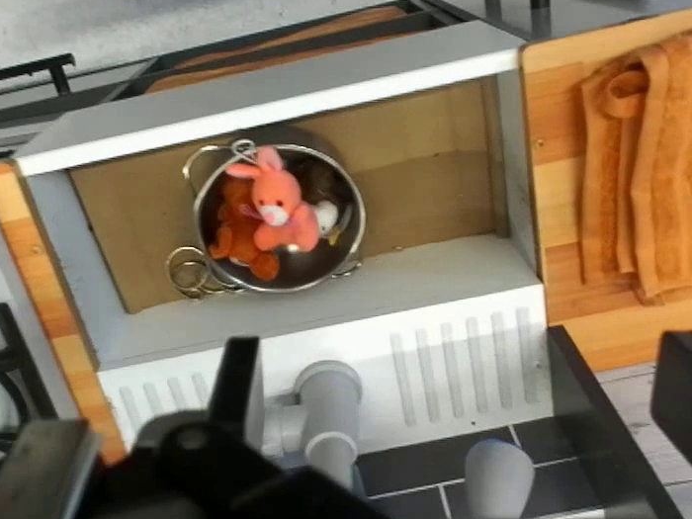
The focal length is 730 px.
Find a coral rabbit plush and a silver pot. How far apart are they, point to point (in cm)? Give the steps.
Coral rabbit plush: pixel (289, 229), depth ≈ 51.5 cm
Silver pot: pixel (306, 266), depth ≈ 56.3 cm
Gap in the image plane ≈ 2.7 cm
Depth gap = 56.3 − 51.5 = 4.8 cm
Total distance = √(gap in the image plane² + depth gap²) = √(2.7² + 4.8²) = 5.5 cm
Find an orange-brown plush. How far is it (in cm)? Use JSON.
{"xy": [236, 231], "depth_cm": 53.7}
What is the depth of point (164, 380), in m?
0.528
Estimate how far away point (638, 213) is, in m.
0.471
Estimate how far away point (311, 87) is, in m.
0.492
